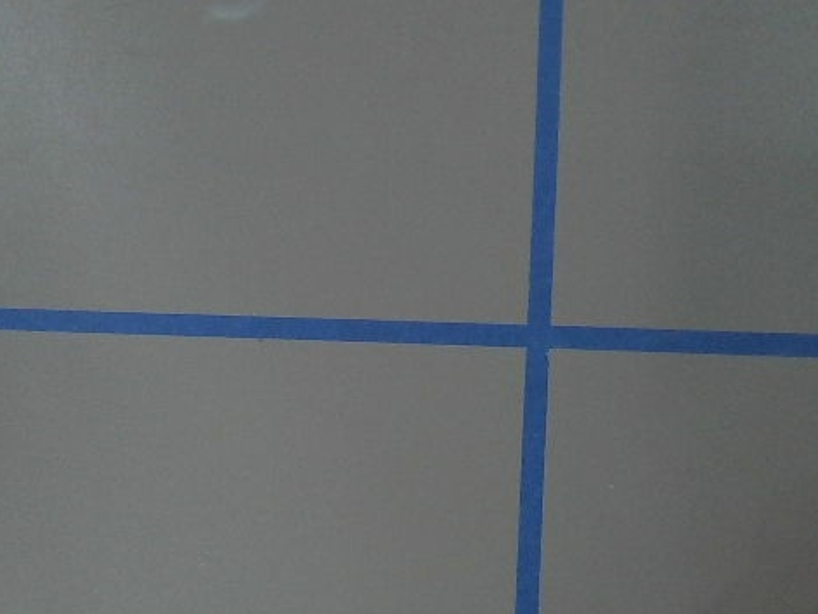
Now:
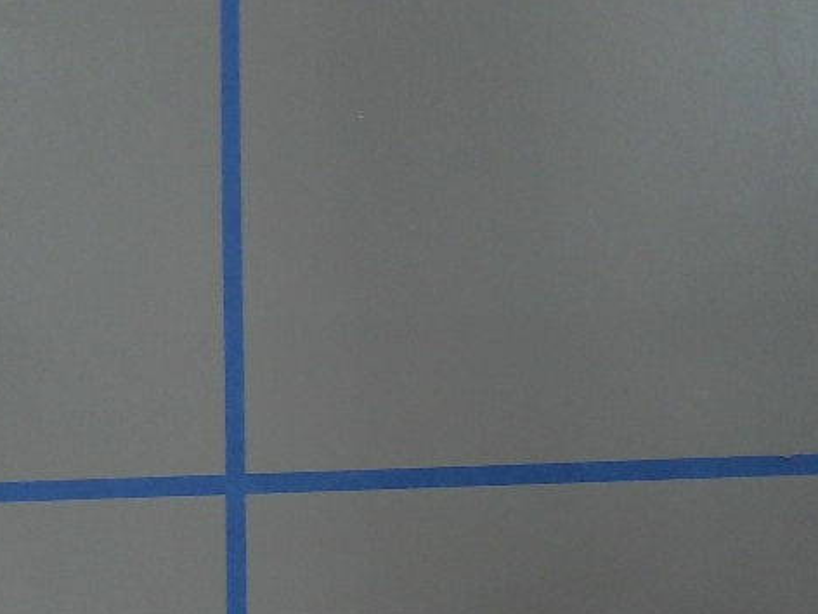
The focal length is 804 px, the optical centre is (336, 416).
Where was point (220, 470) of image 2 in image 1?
[523, 320]
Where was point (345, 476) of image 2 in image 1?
[666, 335]
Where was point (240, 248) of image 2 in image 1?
[560, 63]
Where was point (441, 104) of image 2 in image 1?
out of view
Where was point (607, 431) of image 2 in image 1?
out of view
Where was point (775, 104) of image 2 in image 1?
out of view
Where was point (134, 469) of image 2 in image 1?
[422, 312]
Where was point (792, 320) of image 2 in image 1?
out of view
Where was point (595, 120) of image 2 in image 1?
out of view
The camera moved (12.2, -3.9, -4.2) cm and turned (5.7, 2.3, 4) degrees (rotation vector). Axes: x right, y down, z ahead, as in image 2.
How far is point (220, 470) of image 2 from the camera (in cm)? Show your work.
In image 1: (523, 320)
Lens distortion: small
With the camera's turn undone = (523, 320) rotated by (-5.7, -2.3, -4) degrees = (484, 389)
Disparity in x = 484 − 220 = 264 px
Pixels from centre = 484 − 336 = 148 px
Depth = (focal length × move right − pixels from centre × move ahead) ÷ disparity = (804 × 12.2 − 148 × (-4.2)) ÷ 264 = (9808.8 − (-621.6)) ÷ 264 = 10430.4 ÷ 264 = 39.5 cm
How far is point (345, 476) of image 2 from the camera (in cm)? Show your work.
In image 1: (666, 335)
Lens distortion: small
With the camera's turn undone = (666, 335) rotated by (-5.7, -2.3, -4) degrees = (623, 395)
Disparity in x = 623 − 345 = 278 px
Pixels from centre = 623 − 336 = 287 px
Depth = (focal length × move right − pixels from centre × move ahead) ÷ disparity = (804 × 12.2 − 287 × (-4.2)) ÷ 278 = (9808.8 − (-1205.4)) ÷ 278 = 11014.2 ÷ 278 = 39.6 cm
